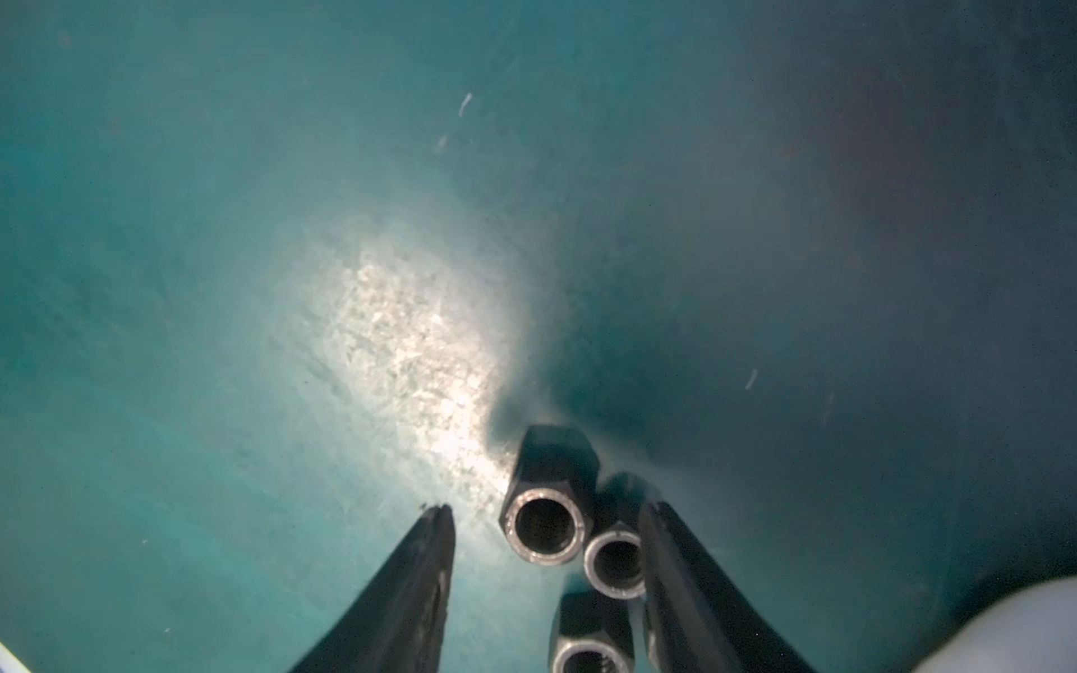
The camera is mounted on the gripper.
Edge to edge, the darker nut located at column 547, row 522 spans 23 millimeters.
